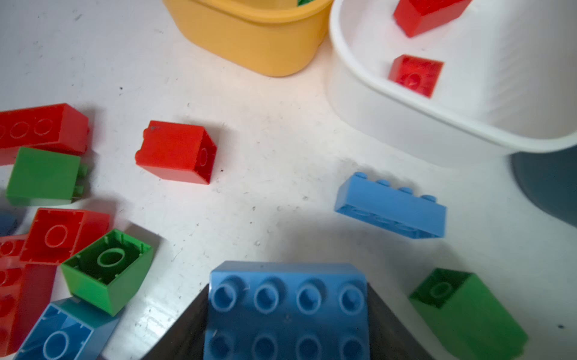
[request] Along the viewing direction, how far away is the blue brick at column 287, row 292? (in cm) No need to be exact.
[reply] 7 centimetres
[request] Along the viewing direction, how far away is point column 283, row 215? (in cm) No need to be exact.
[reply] 16 centimetres
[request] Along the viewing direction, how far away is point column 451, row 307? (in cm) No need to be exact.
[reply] 11 centimetres
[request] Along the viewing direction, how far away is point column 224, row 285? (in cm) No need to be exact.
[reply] 7 centimetres
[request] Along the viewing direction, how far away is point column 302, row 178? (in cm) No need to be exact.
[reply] 16 centimetres
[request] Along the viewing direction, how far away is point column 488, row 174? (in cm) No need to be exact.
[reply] 17 centimetres
